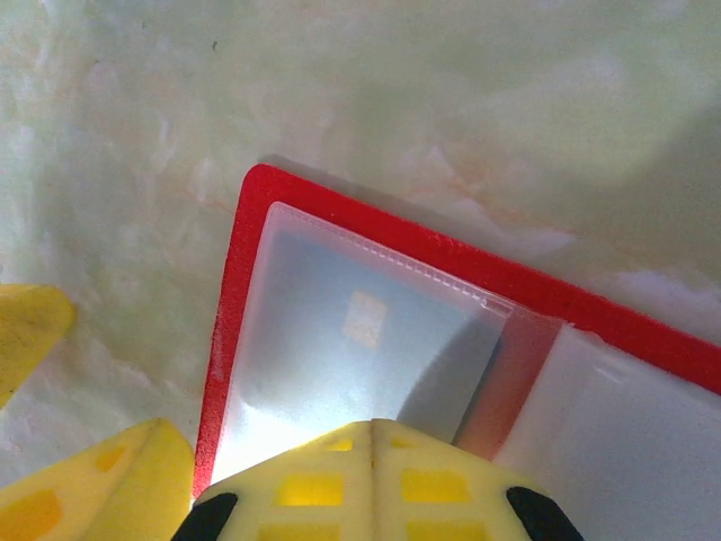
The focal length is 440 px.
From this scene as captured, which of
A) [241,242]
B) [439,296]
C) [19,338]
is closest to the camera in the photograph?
[439,296]

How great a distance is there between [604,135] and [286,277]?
0.071 metres

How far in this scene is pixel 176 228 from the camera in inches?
4.94

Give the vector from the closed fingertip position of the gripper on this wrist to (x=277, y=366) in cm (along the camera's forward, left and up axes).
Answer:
(1.9, 2.4, 1.2)

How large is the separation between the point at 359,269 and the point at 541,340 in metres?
0.039

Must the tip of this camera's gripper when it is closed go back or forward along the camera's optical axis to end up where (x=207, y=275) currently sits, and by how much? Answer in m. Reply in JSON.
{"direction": "forward", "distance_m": 0.029}

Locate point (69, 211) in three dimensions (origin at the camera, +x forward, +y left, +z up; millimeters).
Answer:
(153, 104, 21)

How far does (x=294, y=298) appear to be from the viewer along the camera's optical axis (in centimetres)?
10.5

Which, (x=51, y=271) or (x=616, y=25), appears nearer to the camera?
(x=616, y=25)

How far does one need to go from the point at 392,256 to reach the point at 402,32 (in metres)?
0.043

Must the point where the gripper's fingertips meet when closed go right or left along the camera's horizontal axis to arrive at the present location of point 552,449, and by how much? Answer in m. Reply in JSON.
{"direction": "right", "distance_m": 0.033}

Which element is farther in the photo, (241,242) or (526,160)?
(241,242)

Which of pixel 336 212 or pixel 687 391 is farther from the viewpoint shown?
pixel 336 212

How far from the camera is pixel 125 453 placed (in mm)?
82

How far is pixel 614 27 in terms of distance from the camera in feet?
0.218

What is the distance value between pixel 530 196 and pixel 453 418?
45mm

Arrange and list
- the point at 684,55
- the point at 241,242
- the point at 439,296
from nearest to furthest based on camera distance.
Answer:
the point at 684,55, the point at 439,296, the point at 241,242

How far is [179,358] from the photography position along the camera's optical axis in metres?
0.135

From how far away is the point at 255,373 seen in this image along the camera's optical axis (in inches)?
4.57

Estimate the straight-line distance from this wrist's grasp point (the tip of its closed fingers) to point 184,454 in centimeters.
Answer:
4.1

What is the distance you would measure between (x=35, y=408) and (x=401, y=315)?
19.3 centimetres

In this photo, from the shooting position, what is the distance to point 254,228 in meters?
0.108

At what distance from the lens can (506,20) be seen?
74mm

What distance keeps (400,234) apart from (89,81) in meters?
0.117

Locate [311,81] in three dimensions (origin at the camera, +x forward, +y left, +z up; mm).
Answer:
(95, 11, 41)

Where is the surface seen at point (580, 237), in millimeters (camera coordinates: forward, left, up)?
(74, -37, 6)

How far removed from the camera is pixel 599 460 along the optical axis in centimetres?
7.6
